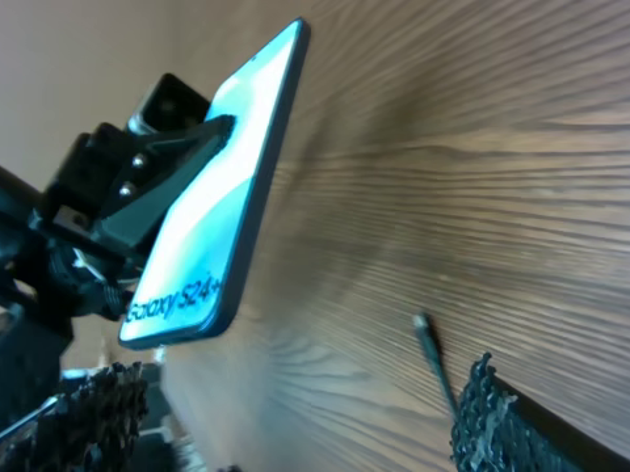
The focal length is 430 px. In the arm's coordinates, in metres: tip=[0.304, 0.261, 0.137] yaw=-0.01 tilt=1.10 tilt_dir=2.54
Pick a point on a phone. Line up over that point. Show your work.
Phone: pixel (187, 296)
Spot straight below the gripper: (621, 339)
Gap right in the image ≈ -0.060 m
Gap up in the image ≈ 0.017 m
Image right, in the arm's axes = (cos(yaw), sin(yaw)) = (cos(-0.01), sin(-0.01)) = (1.000, -0.010)
Image up, in the arm's axes = (-sin(yaw), cos(yaw)) = (0.010, 1.000)
Move = gap right * image right + gap up * image up = -0.060 * (1.000, -0.010) + 0.017 * (0.010, 1.000) = (-0.060, 0.018) m
Goal = tip + move = (0.304, 0.261) + (-0.060, 0.018) = (0.244, 0.279) m
Distance to move = sqrt((-0.060)^2 + 0.018^2) = 0.063 m
Lined up already (within 0.02 m)? 0.063 >= 0.02, so no
